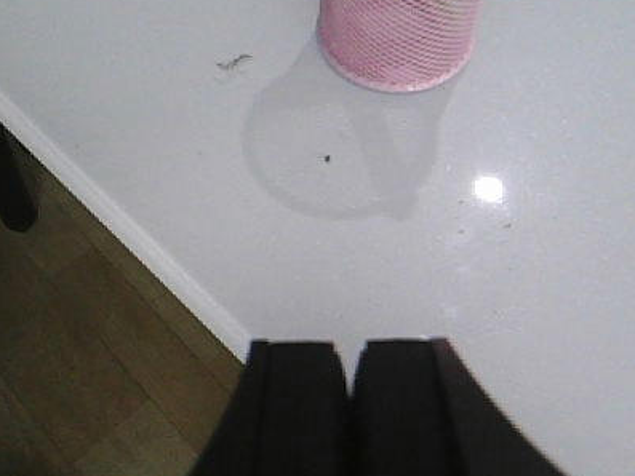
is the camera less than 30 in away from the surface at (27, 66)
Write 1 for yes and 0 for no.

1

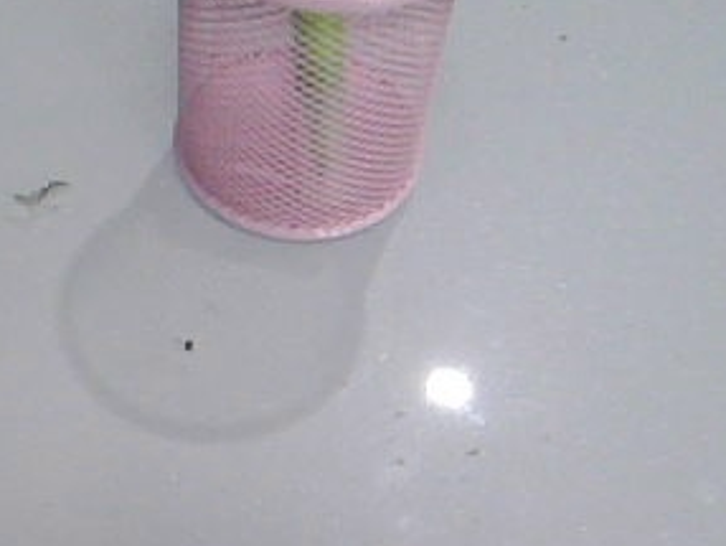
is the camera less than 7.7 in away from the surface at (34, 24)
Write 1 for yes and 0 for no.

0

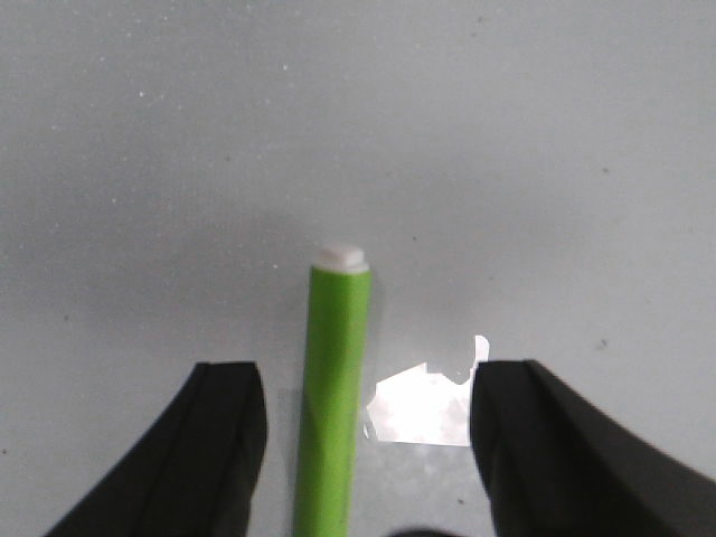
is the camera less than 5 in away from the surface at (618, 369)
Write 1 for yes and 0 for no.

0

